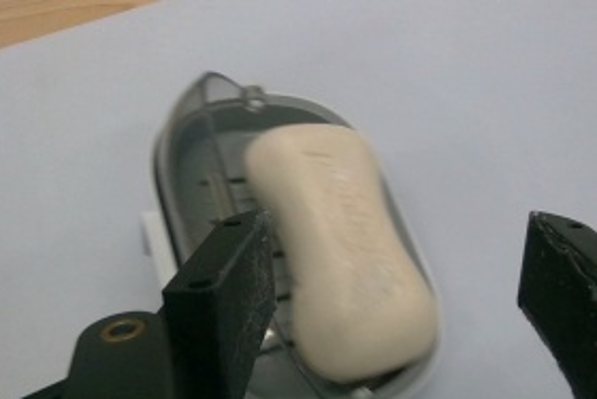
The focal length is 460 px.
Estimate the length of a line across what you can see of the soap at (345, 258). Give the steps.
True size ≈ 9.1 cm
Opposite edges: (308, 125), (379, 375)
Apparent size = √((379 - 308)² + (375 - 125)²) = 260 px
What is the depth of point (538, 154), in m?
0.226
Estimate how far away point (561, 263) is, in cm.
9.2
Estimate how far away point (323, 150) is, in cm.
16.5
